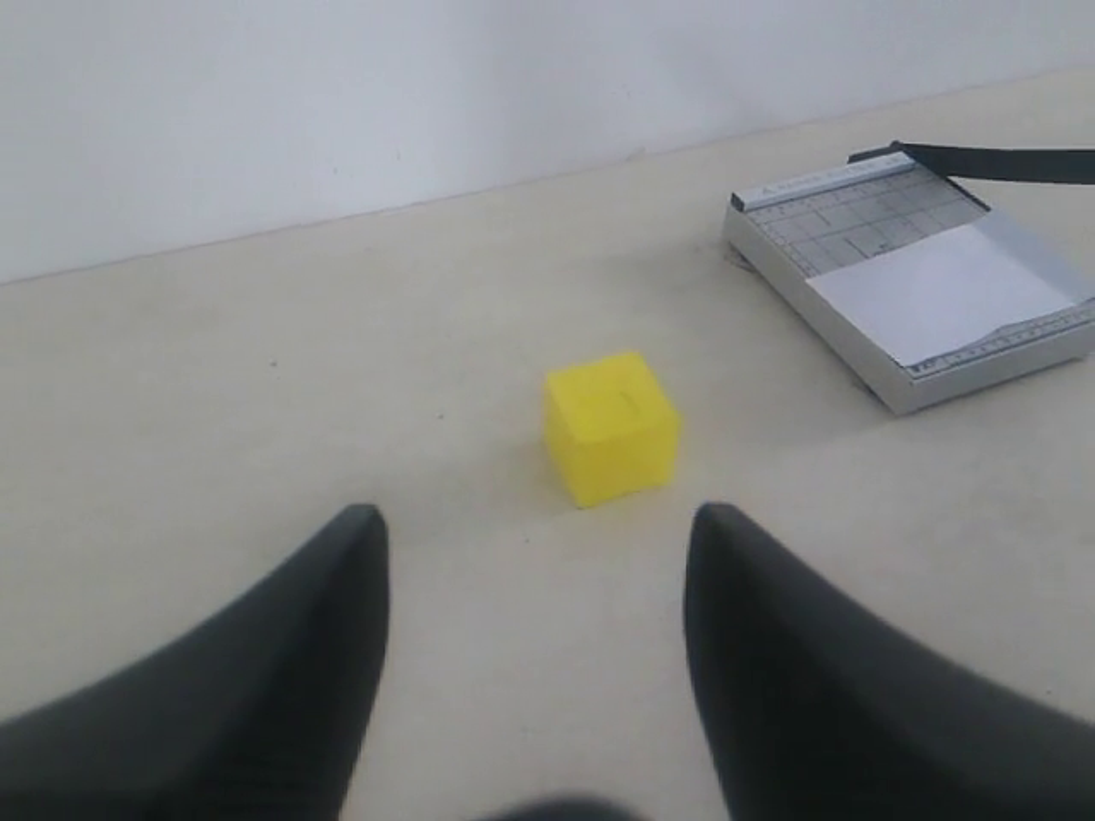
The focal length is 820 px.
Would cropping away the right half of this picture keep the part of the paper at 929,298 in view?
no

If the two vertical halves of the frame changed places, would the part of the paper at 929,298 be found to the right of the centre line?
no

